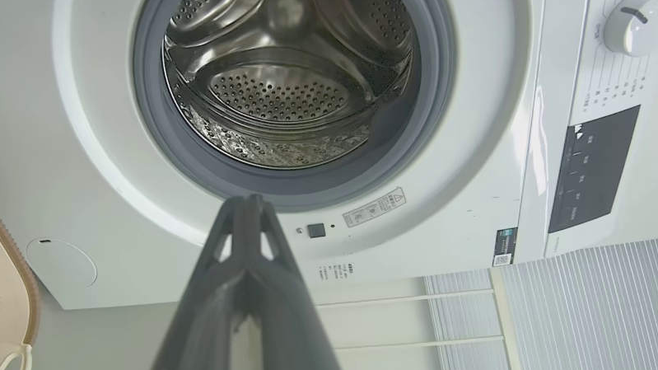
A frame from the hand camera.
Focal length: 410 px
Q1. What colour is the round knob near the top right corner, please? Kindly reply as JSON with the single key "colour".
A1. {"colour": "white"}

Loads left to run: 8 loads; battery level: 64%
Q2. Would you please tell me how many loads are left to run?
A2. 8 loads

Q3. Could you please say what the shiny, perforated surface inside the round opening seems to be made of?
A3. Metal, likely stainless steel

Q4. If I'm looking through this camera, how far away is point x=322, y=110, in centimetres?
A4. Depth: 88.3 centimetres.

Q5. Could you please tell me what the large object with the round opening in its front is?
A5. It is a front-loading washing machine.

